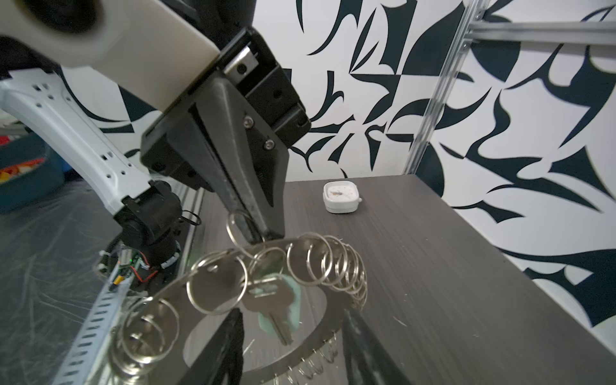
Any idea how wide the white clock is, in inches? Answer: 3.7 in
